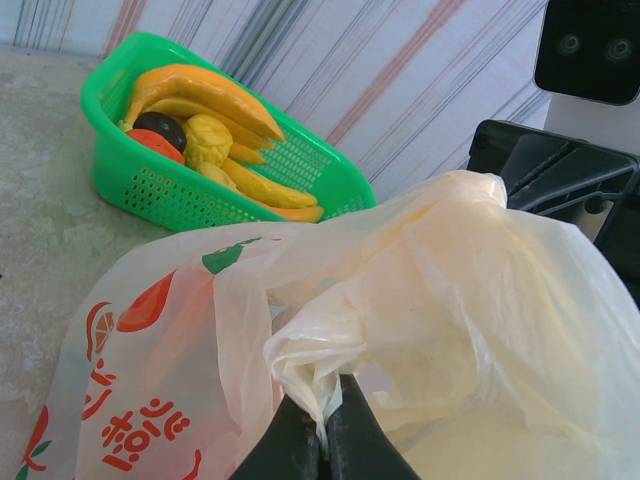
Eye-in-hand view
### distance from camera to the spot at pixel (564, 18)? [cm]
15.4 cm

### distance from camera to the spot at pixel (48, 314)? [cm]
28.0 cm

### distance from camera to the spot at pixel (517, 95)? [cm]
66.9 cm

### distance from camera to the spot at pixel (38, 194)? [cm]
34.0 cm

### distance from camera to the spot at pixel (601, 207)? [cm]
15.6 cm

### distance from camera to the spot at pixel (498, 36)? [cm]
65.6 cm

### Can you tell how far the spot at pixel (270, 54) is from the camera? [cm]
81.5 cm

